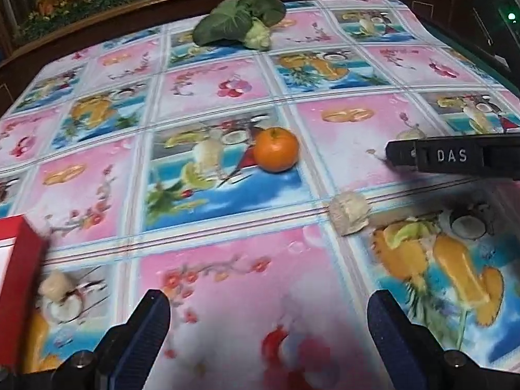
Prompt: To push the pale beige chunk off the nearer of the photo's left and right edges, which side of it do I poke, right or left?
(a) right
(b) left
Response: b

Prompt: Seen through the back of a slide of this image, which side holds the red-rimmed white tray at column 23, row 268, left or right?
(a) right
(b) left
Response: a

